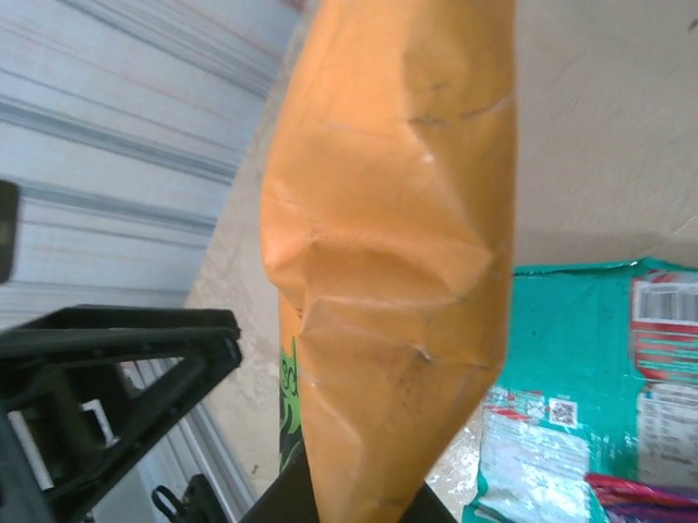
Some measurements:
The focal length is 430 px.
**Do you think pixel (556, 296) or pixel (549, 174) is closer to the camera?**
Pixel (556, 296).

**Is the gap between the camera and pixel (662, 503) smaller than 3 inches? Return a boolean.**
False

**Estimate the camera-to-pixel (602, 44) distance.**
Close to 9.2 inches.

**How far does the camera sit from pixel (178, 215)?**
20.9 inches or so.

